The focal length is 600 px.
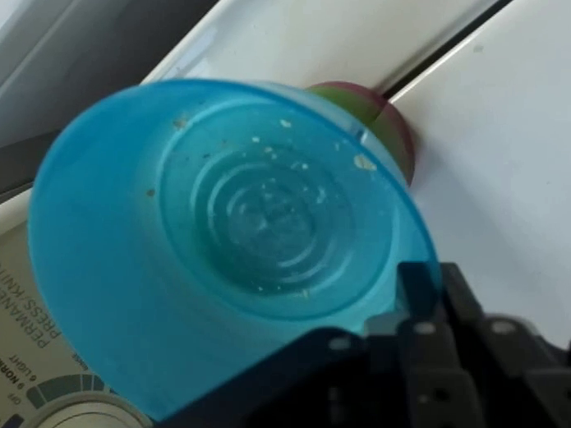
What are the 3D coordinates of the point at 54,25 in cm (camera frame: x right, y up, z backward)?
(-13.8, 11.3, -37.4)

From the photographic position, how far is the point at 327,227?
0.197 m

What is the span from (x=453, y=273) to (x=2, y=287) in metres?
0.236

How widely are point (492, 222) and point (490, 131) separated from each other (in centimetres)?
4.4

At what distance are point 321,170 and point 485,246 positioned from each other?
0.460ft

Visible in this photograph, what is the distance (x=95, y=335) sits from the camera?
190 mm

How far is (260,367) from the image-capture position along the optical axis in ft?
0.366

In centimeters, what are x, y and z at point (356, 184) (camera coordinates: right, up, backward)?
(2.2, 0.9, -18.7)

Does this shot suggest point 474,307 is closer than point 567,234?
Yes

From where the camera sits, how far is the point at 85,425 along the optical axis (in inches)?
11.81

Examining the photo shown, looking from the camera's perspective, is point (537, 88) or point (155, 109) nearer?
point (155, 109)

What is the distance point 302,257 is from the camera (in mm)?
203

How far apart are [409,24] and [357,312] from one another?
141mm

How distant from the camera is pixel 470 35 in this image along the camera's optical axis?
10.50 inches

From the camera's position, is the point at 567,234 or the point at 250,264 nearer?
the point at 250,264

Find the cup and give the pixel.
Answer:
(392, 138)

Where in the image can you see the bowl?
(271, 212)

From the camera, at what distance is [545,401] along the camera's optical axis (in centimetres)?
9.2

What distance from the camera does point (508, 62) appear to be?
0.263m
